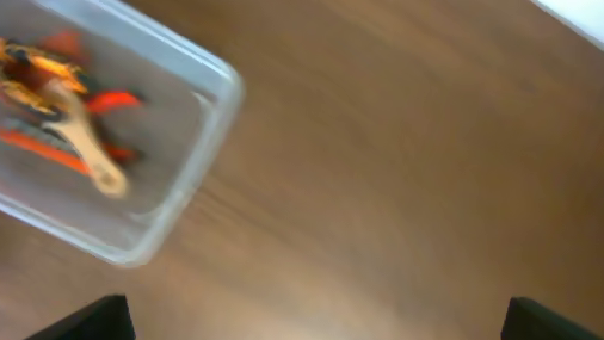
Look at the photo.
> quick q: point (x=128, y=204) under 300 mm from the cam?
no
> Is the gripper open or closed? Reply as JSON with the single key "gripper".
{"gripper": "open"}
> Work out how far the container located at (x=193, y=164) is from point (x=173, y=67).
About 106 mm.
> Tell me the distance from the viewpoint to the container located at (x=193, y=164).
Approximately 417 mm.
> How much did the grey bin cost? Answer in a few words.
Can't tell from the photo.
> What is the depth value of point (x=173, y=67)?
420 mm.
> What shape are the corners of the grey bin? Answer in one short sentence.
The corners of the bin are rounded.
